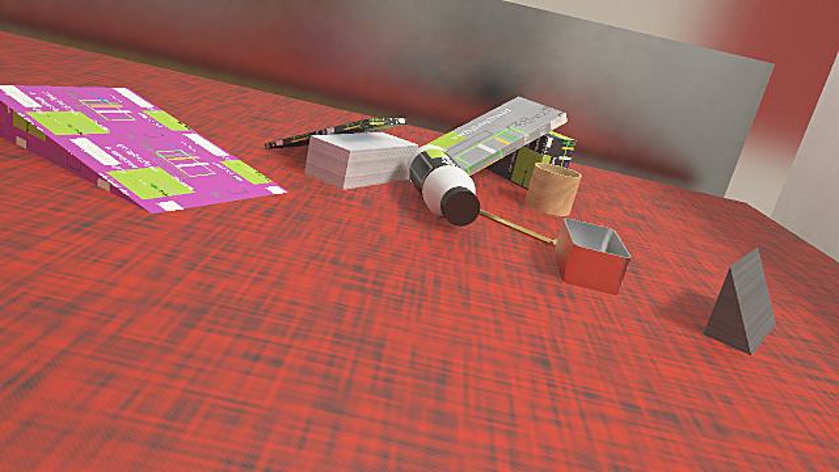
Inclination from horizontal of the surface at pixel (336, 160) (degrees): 90
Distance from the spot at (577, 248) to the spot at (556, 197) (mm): 189
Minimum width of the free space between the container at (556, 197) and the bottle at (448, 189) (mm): 88
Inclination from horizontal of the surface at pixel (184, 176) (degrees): 9
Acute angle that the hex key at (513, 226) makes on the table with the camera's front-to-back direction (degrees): 55
